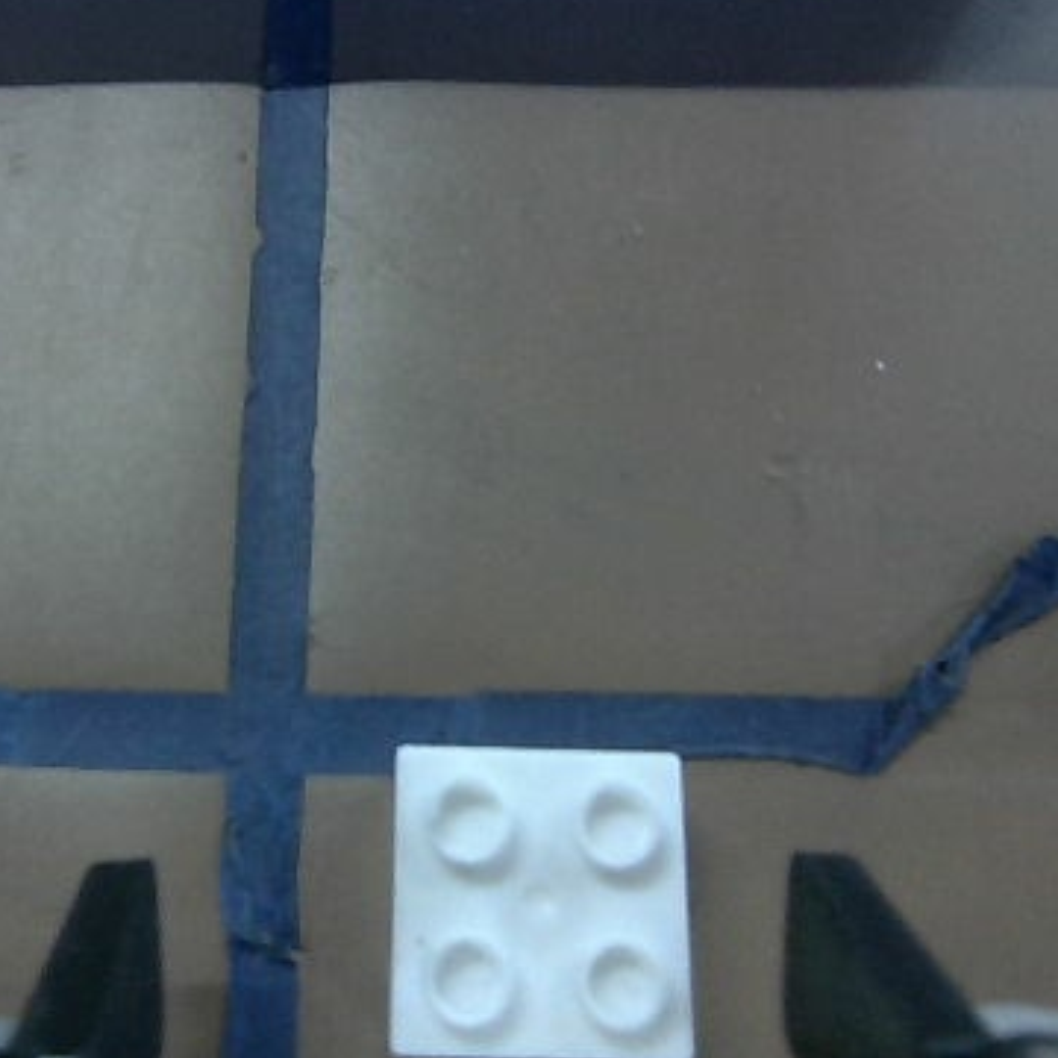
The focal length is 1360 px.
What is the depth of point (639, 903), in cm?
14.9
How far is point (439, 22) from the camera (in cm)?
20.8
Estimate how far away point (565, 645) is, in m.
0.177
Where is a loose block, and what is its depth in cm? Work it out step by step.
Location: (548, 903)
Opposite edges: (391, 902), (688, 910)
Size in the image = √((688 − 391)² + (910 − 902)²) = 297 px
Real size ≈ 3.2 cm
Depth = focal length × real size / size in the image = 1360 × 3.2 / 297 = 14.7 cm
